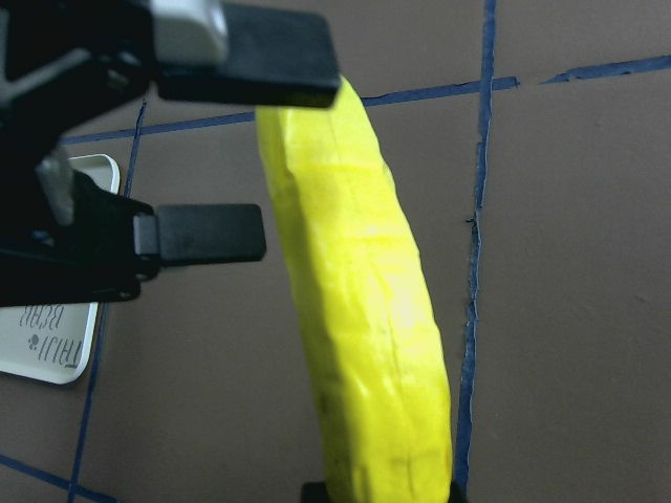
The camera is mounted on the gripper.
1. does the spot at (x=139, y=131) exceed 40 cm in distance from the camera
yes
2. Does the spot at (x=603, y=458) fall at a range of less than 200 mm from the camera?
no
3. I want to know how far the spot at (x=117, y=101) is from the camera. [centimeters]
11.7
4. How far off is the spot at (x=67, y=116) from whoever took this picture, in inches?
4.6
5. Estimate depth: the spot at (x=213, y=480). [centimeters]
43.4
